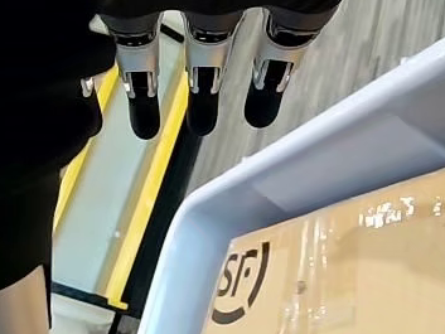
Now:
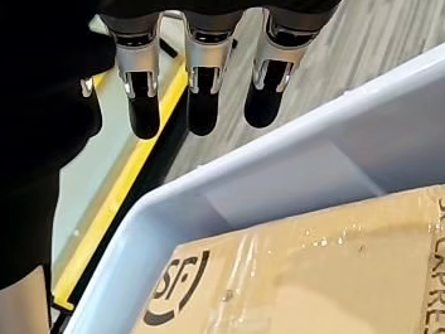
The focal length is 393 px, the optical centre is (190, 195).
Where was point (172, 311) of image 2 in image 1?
[241, 308]
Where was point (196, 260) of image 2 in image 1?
[256, 252]
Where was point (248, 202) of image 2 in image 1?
[304, 187]
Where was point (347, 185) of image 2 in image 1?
[418, 157]
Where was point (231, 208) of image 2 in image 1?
[286, 196]
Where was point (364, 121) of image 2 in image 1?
[433, 88]
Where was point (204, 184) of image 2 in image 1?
[254, 176]
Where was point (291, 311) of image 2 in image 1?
[377, 298]
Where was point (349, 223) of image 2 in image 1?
[427, 197]
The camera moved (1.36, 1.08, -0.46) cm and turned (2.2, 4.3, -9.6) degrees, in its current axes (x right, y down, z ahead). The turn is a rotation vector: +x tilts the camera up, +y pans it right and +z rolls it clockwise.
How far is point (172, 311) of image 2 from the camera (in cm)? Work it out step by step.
Same point in image 1: (241, 308)
Lens distortion: small
With the camera's turn undone = (241, 308) rotated by (-2.2, -4.3, 9.6) degrees = (191, 328)
Shift in x = 191 − 172 = 19 px
Pixels from centre = 191 − 190 = 1 px
Depth = (focal length × move right − pixels from centre × move ahead) / shift = (393 × 1.36 − 1 × (-0.46)) / 19 = (534.48 − (-0.46)) / 19 = 534.94 / 19 = 28.2 cm
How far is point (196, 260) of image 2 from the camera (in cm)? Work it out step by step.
Same point in image 1: (256, 252)
Lens distortion: small
With the camera's turn undone = (256, 252) rotated by (-2.2, -4.3, 9.6) degrees = (215, 275)
Shift in x = 215 − 196 = 19 px
Pixels from centre = 215 − 190 = 25 px
Depth = (focal length × move right − pixels from centre × move ahead) / shift = (393 × 1.36 − 25 × (-0.46)) / 19 = (534.48 − (-11.5)) / 19 = 545.98 / 19 = 28.7 cm
